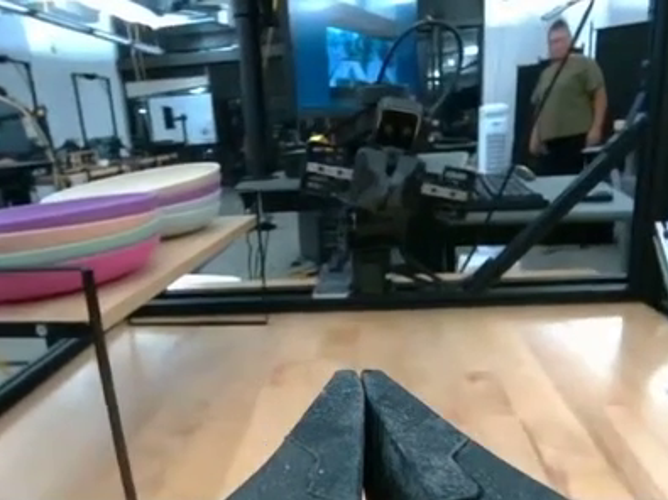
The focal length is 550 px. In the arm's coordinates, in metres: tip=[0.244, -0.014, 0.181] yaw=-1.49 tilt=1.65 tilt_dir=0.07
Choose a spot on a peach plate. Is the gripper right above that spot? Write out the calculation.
Peach plate: at (21, 242)
Where the gripper would land: below the picture
Error right in the picture ≈ -0.196 m
Error up in the picture ≈ 0.245 m
Picture right, in the arm's axes = (cos(yaw), sin(yaw)) = (cos(-1.49), sin(-1.49)) = (0.081, -0.997)
Picture up, in the arm's axes = (-sin(yaw), cos(yaw)) = (0.997, 0.081)
Move = error right × picture right + error up × picture up = -0.196 × (0.081, -0.997) + 0.245 × (0.997, 0.081) = (0.228, 0.215) m
New position = tip + move = (0.244, -0.014) + (0.228, 0.215) = (0.472, 0.201) m
Distance to move = √(0.228² + 0.215²) = 0.313 m
Lined up (within 0.02 m)? 0.313 ≥ 0.02, so no
